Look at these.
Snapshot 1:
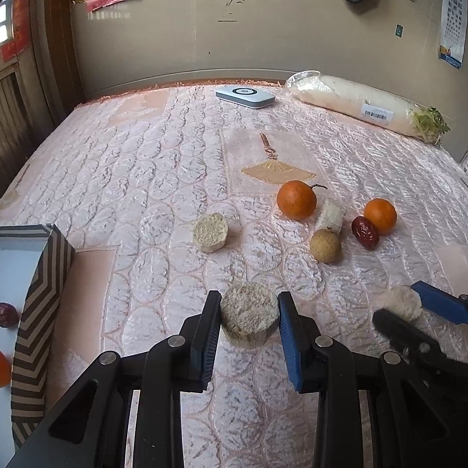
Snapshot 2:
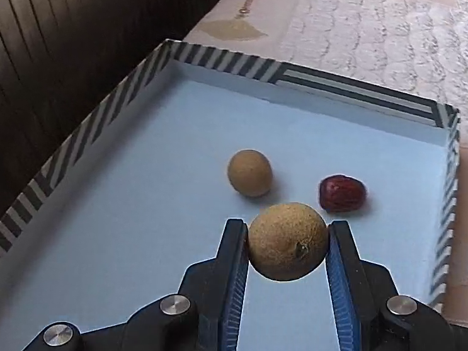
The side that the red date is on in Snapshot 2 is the right.
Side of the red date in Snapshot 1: right.
